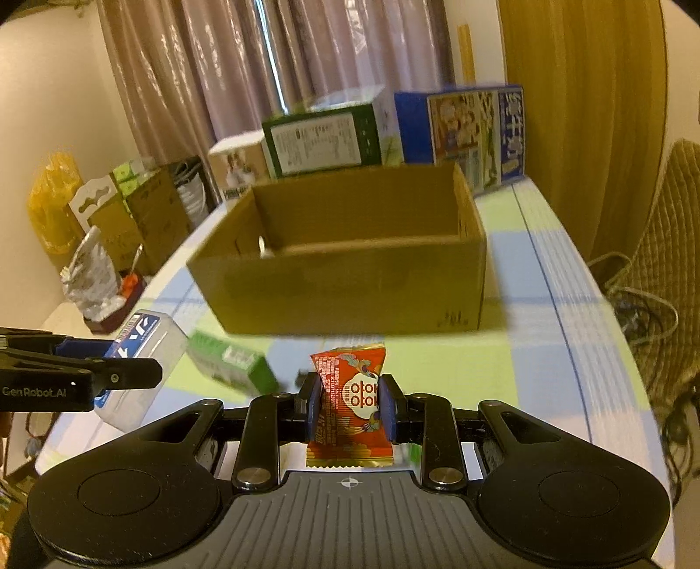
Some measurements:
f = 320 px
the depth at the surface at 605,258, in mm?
758 mm from the camera.
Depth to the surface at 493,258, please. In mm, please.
Approximately 459 mm.
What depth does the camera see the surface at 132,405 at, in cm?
About 16.6 cm from the camera.
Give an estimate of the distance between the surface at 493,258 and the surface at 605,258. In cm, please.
I get 63.2 cm.
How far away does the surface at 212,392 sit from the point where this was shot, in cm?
36.5 cm, roughly.
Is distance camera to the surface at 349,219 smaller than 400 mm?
no
